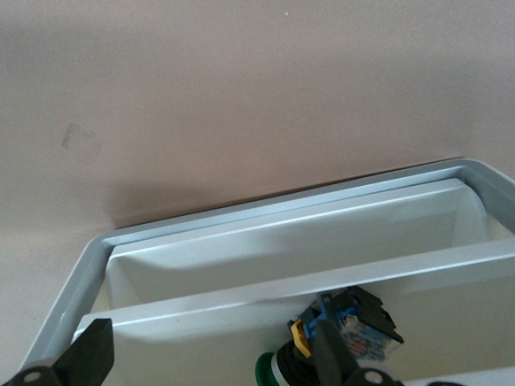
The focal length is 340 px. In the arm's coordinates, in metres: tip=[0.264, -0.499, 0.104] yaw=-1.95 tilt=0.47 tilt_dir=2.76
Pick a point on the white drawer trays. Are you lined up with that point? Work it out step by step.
White drawer trays: pixel (216, 258)
Spot straight below the gripper: (216, 299)
Error right in the picture ≈ -0.004 m
Error up in the picture ≈ -0.025 m (as if seen from straight overhead; perspective puts the point's pixel above the landing spot)
Picture right, in the arm's axes = (cos(yaw), sin(yaw)) = (cos(-1.95), sin(-1.95)) = (-0.370, -0.929)
Picture up, in the arm's axes = (-sin(yaw), cos(yaw)) = (0.929, -0.370)
Move = error right × picture right + error up × picture up = -0.004 × (-0.370, -0.929) + (-0.025) × (0.929, -0.370) = (-0.022, 0.013) m
New position = tip + move = (0.264, -0.499) + (-0.022, 0.013) = (0.242, -0.486) m
Length of the move = √((-0.022)² + 0.013²) = 0.026 m
Lined up (within 0.02 m)? 0.026 ≥ 0.02, so no
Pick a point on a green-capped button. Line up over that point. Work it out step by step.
Green-capped button: pixel (282, 373)
Spot straight below the gripper: (216, 299)
Error right in the picture ≈ 0.034 m
Error up in the picture ≈ -0.037 m
Picture right, in the arm's axes = (cos(yaw), sin(yaw)) = (cos(-1.95), sin(-1.95)) = (-0.370, -0.929)
Picture up, in the arm's axes = (-sin(yaw), cos(yaw)) = (0.929, -0.370)
Move = error right × picture right + error up × picture up = 0.034 × (-0.370, -0.929) + (-0.037) × (0.929, -0.370) = (-0.047, -0.018) m
New position = tip + move = (0.264, -0.499) + (-0.047, -0.018) = (0.217, -0.517) m
Length of the move = √((-0.047)² + (-0.018)²) = 0.050 m
Lined up before the move (within 0.02 m)? 0.050 ≥ 0.02, so no
